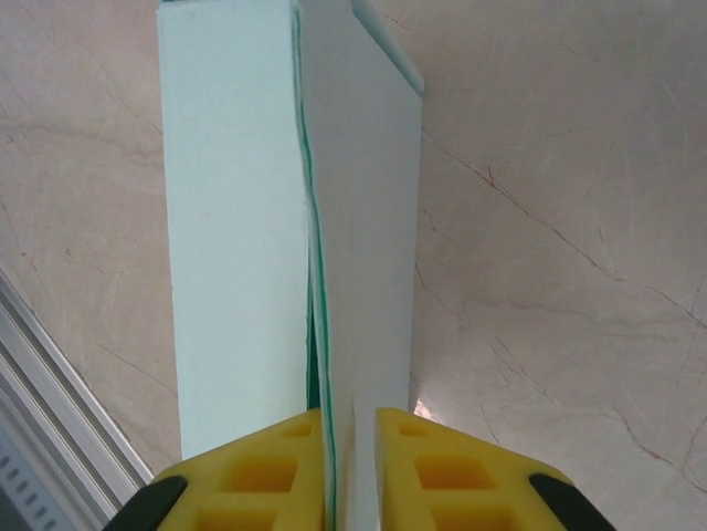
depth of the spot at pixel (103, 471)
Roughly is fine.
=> It's roughly 273 millimeters from the lens.
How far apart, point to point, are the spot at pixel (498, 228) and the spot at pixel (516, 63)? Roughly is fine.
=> Best guess: 62 millimeters.
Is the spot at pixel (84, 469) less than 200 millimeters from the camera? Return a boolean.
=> false
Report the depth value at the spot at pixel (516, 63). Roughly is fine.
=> About 162 millimeters.
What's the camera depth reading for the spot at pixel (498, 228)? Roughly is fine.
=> Somewhere near 175 millimeters.
